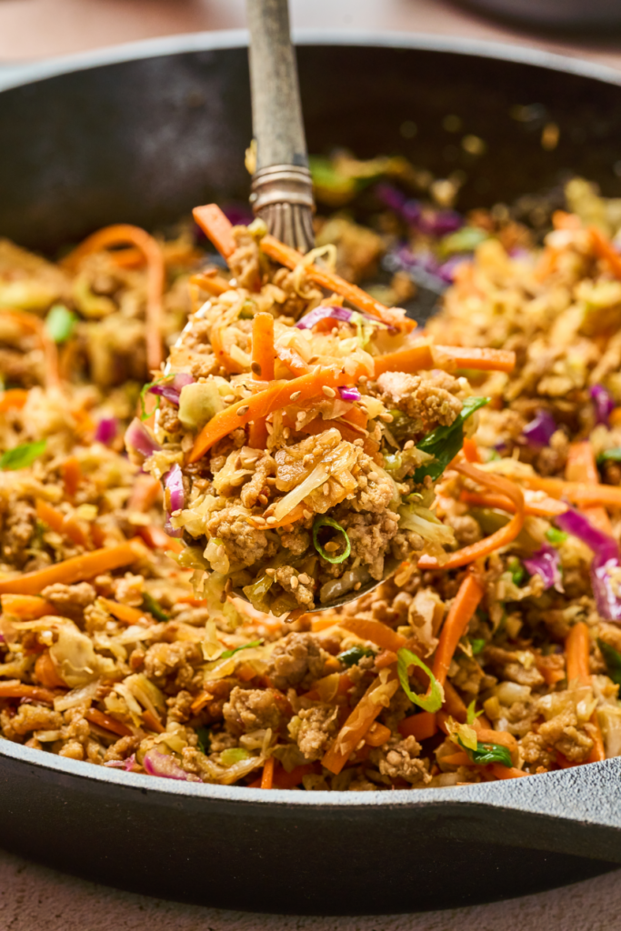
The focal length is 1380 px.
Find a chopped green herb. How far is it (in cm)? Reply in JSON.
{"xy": [446, 441], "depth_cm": 32.4}
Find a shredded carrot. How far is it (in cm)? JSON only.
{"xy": [267, 405], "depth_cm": 29.8}
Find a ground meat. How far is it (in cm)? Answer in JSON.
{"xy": [422, 396], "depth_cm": 31.5}
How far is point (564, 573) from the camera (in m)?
0.370
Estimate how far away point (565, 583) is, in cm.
37.0
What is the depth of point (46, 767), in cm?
28.0
